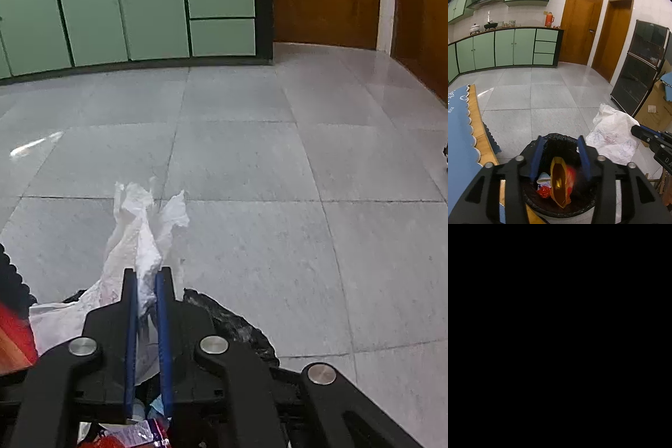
more distant of pixel column 327, row 358 / pixel column 70, row 27 ... Pixel column 70, row 27.
more distant of pixel column 262, row 191 / pixel column 248, row 252 ... Pixel column 262, row 191.
more distant of pixel column 131, row 353 / pixel column 67, row 152 ... Pixel column 67, row 152.
pixel column 148, row 32 distance from lens ... 66 inches.
range pixel column 67, row 152 to pixel column 148, row 32 ... 37 inches.
